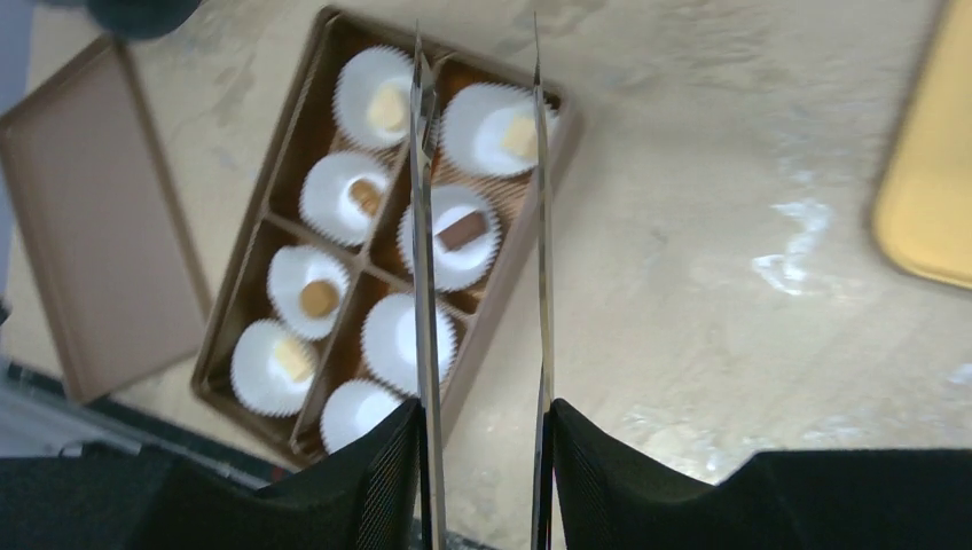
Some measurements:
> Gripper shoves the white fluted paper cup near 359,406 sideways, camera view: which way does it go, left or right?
Left.
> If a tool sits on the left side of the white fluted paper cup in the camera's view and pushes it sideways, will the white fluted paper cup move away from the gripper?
No.
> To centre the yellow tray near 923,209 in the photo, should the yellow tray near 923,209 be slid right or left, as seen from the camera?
Left.
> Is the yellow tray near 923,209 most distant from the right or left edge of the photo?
Left.
